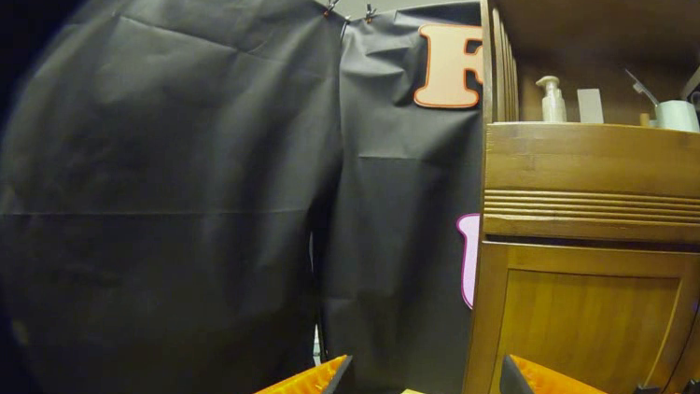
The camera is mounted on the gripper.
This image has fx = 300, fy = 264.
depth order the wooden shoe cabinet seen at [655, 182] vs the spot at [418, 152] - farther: The spot at [418, 152]
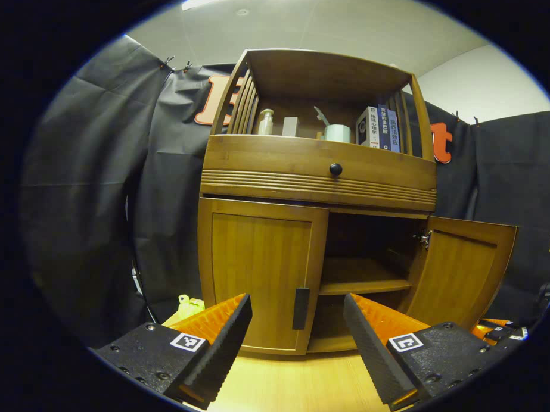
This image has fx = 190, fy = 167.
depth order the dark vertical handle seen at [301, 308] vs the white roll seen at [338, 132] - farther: The white roll
